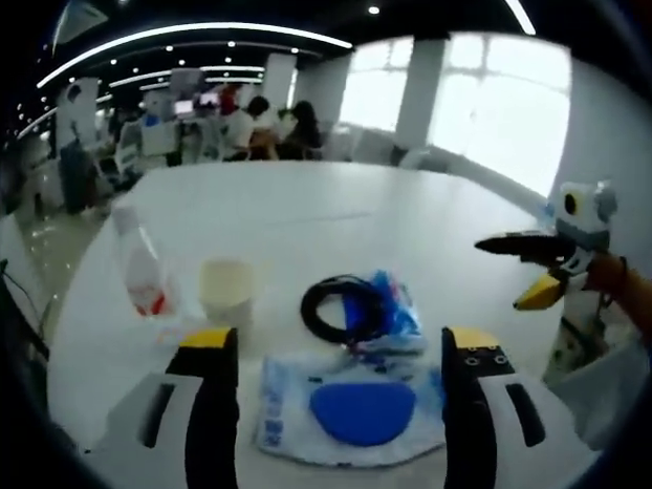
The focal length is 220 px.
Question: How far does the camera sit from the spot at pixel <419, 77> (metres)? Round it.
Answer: 2.31 metres

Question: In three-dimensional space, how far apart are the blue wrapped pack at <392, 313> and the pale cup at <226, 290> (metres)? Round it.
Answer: 0.21 metres

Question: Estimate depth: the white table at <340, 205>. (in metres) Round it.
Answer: 0.63 metres

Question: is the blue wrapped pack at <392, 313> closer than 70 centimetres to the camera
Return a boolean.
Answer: True

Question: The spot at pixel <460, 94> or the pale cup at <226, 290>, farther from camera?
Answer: The spot at pixel <460, 94>

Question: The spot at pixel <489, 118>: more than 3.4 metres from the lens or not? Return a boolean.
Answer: False

